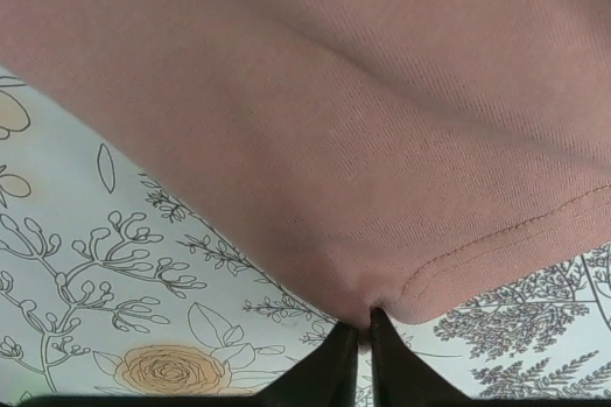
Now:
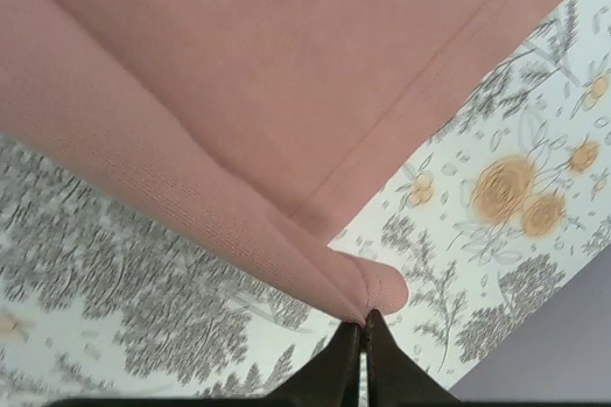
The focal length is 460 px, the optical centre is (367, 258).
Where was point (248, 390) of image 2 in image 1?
[521, 380]
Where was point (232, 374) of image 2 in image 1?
[520, 362]
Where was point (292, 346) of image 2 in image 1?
[596, 352]
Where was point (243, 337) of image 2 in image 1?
[563, 330]
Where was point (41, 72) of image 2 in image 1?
out of view
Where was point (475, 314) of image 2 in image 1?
out of view
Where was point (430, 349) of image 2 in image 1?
out of view
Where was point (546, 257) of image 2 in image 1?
out of view
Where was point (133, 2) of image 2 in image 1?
out of view
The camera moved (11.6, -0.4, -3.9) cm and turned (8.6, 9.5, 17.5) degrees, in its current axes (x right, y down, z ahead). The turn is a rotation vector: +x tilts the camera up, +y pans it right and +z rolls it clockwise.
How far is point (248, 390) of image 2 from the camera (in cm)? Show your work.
In image 1: (521, 380)
Lens distortion: small
With the camera's turn undone = (521, 380) rotated by (-8.6, -9.5, -17.5) degrees = (485, 407)
Shift in x = 485 - 248 = 237 px
Pixels from centre = 485 - 367 = 118 px
Depth = (focal length × move right - pixels from centre × move ahead) / shift = (460 × 11.6 - 118 × (-3.9)) / 237 = (5336 - (-460.2)) / 237 = 5796.2 / 237 = 24.5 cm
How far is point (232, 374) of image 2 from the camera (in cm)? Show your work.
In image 1: (520, 362)
Lens distortion: small
With the camera's turn undone = (520, 362) rotated by (-8.6, -9.5, -17.5) degrees = (478, 390)
Shift in x = 478 - 232 = 246 px
Pixels from centre = 478 - 367 = 111 px
Depth = (focal length × move right - pixels from centre × move ahead) / shift = (460 × 11.6 - 111 × (-3.9)) / 246 = (5336 - (-432.9)) / 246 = 5768.9 / 246 = 23.5 cm
